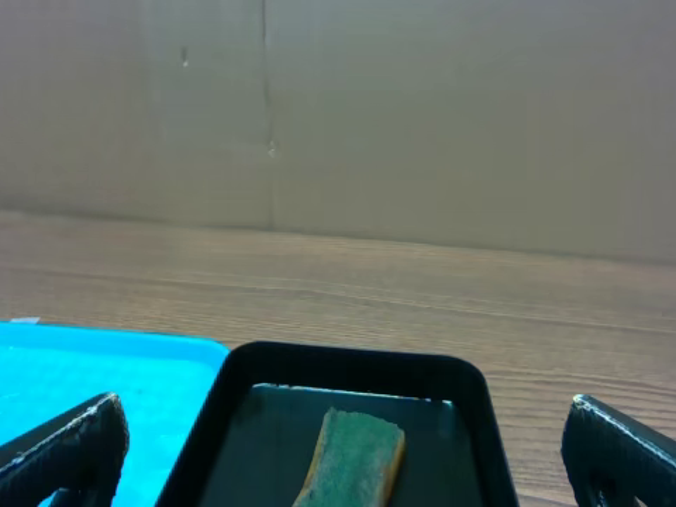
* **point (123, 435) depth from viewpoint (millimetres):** 96
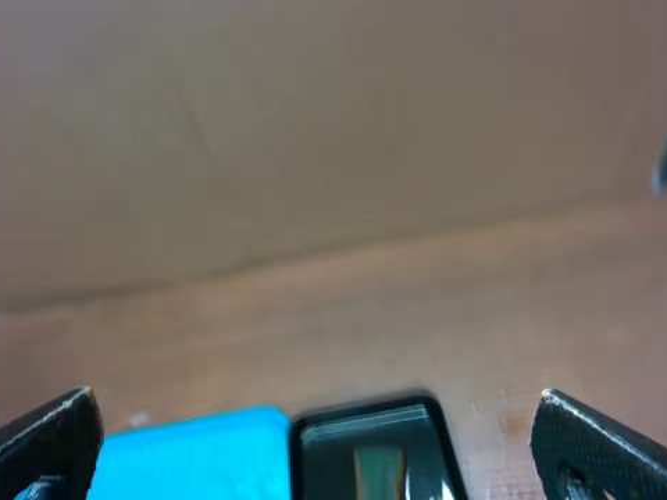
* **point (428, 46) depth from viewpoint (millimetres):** 561
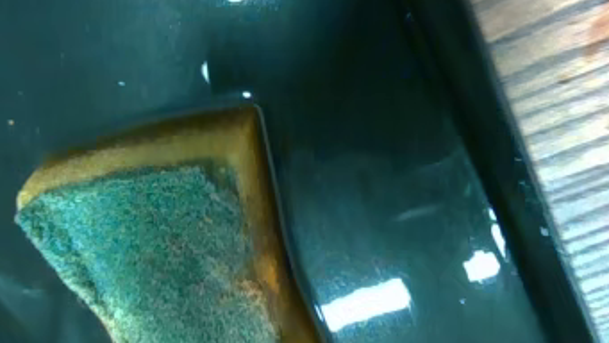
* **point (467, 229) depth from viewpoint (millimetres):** 151
